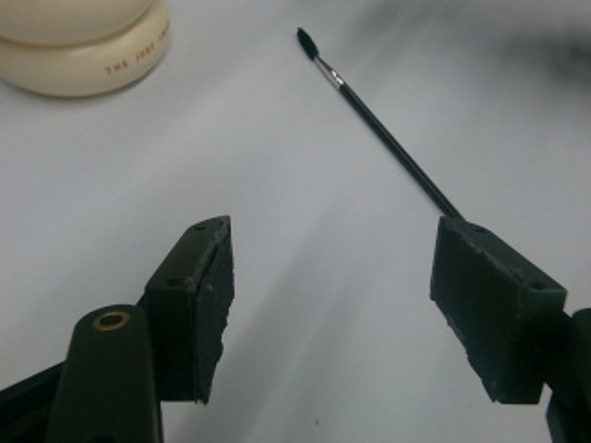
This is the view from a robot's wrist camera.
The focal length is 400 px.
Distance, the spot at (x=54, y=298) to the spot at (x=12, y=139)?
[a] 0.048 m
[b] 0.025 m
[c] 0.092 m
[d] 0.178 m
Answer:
c
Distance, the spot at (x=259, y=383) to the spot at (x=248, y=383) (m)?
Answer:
0.005 m
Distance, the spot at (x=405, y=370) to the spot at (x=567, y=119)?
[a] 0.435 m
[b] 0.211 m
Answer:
b
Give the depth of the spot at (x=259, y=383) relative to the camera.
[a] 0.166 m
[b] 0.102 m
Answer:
a
